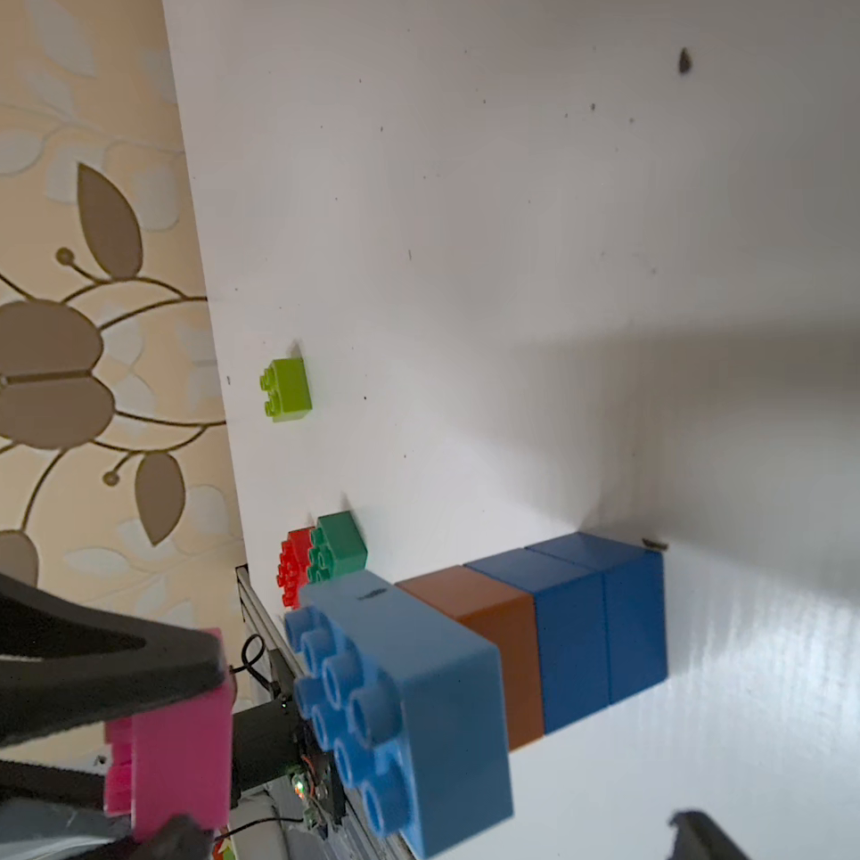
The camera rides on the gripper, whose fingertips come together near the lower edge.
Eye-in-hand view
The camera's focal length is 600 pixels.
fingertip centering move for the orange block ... Right 0.011 m, up 0.020 m.
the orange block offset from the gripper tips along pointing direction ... 0.037 m.
